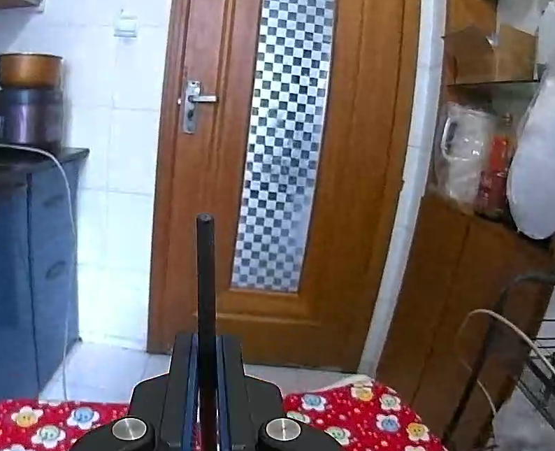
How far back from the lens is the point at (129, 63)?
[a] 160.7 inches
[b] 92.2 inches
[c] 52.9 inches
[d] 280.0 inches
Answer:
c
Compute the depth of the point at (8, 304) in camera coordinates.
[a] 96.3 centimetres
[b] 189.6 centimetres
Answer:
a
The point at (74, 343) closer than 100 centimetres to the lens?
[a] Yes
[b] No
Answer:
b
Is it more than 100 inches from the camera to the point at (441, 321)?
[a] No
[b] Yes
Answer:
a
